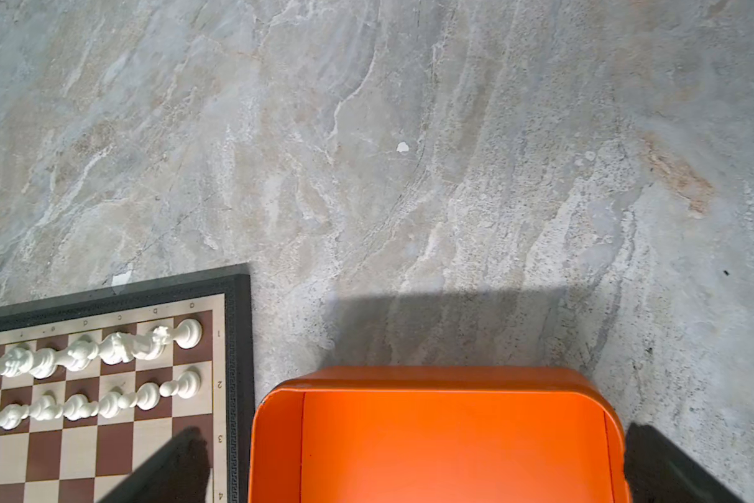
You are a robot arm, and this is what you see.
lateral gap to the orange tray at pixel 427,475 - 0.01 m right
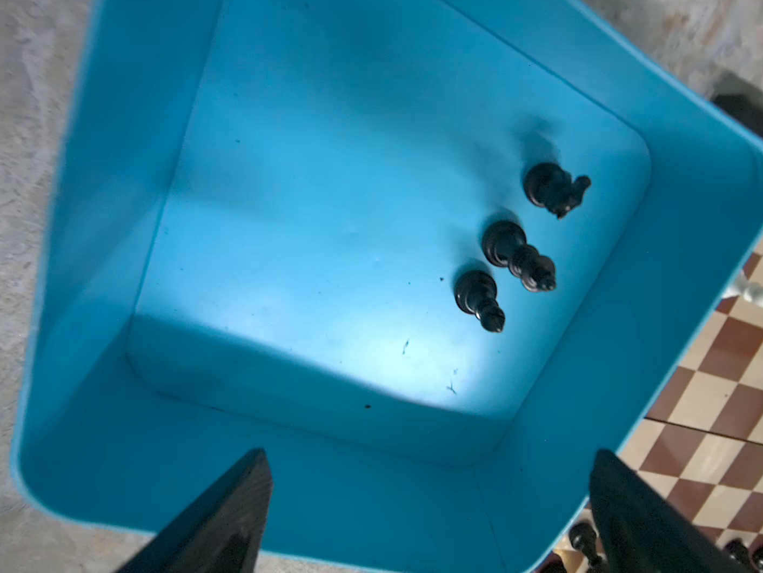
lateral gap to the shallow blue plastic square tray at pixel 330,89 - 0.03 m left
